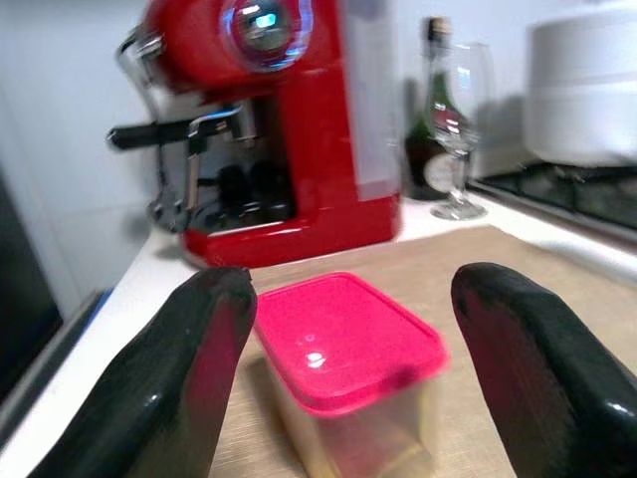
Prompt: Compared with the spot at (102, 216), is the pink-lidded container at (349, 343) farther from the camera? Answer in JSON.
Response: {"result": false}

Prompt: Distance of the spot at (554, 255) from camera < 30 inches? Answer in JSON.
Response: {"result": true}

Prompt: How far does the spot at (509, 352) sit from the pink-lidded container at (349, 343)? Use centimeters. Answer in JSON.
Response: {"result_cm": 9.3}

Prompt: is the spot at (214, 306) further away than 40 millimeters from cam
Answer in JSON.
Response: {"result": true}

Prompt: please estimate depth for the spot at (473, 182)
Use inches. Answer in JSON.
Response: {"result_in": 23.0}

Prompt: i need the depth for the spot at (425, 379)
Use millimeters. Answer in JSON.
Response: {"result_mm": 149}

